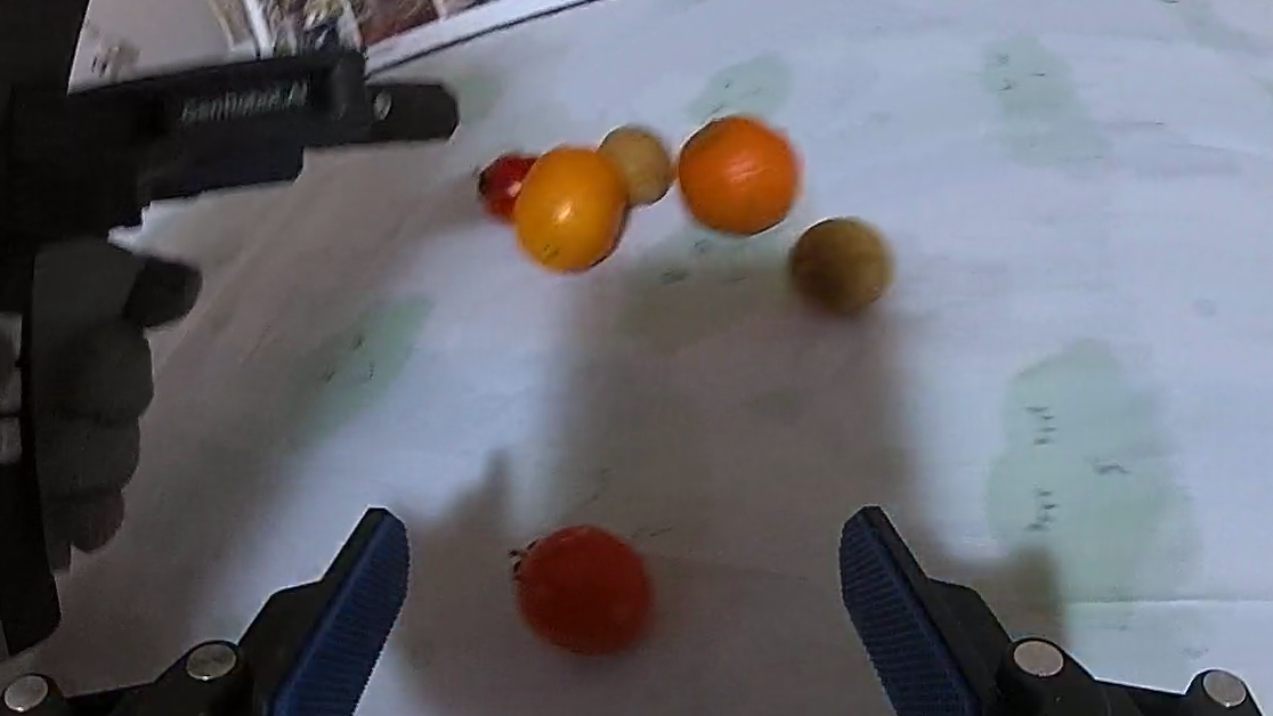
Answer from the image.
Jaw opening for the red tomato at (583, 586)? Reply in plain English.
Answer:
Maybe 0.026 meters.
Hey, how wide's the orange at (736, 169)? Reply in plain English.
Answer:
Approximately 0.037 meters.
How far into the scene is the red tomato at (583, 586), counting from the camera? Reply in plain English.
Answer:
The depth is 0.129 meters.
